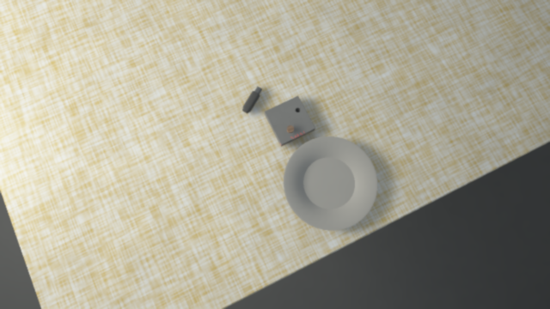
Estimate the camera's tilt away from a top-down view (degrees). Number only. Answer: 10
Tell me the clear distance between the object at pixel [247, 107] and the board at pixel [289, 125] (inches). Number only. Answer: 0.8
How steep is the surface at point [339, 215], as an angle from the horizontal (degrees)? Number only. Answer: 22
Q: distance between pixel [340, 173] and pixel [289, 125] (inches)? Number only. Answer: 4.5
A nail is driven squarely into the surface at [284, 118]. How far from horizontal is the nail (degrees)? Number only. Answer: 90
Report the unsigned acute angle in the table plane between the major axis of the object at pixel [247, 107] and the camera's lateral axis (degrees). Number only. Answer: 60
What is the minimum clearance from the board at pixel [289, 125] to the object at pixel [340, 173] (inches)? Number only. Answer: 0.5
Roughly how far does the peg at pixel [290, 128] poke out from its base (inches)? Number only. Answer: 0.3
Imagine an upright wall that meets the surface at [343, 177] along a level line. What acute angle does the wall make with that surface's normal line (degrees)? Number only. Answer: 0
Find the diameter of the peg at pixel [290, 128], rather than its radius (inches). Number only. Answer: 0.4
